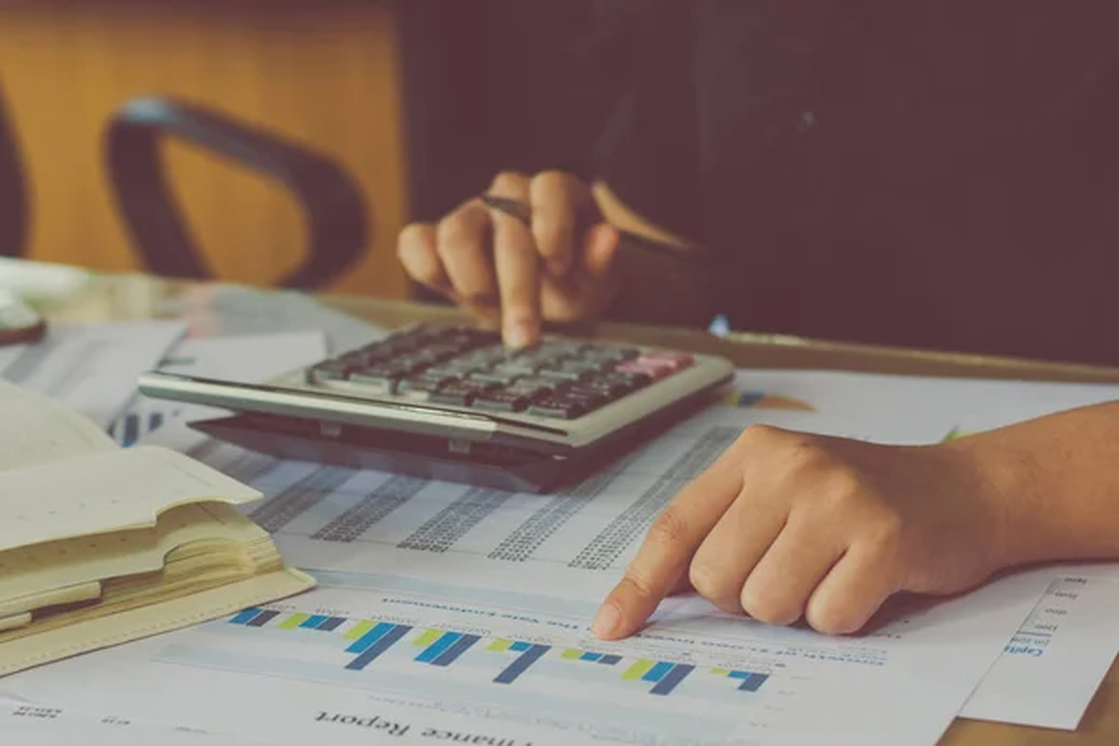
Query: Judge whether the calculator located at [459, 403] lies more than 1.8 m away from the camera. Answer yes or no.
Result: No
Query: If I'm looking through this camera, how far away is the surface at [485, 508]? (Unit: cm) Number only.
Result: 84.8
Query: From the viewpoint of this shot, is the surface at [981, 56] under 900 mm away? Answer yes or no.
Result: No
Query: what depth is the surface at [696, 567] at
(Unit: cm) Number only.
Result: 75.7
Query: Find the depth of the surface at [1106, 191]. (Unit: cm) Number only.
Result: 118.5
